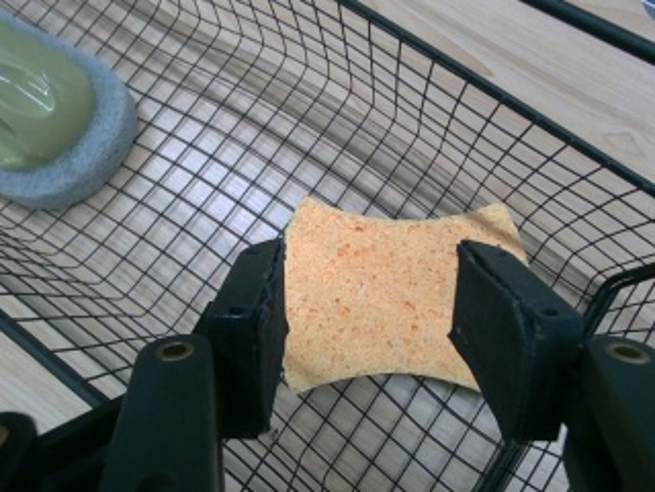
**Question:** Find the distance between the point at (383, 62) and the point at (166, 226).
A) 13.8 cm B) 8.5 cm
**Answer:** A) 13.8 cm

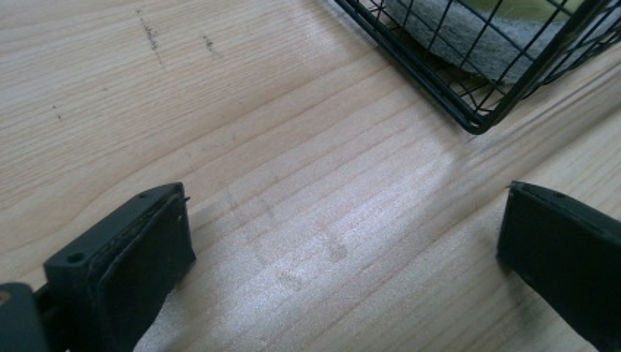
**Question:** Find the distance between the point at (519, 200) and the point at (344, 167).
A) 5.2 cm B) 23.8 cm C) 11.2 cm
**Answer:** A) 5.2 cm

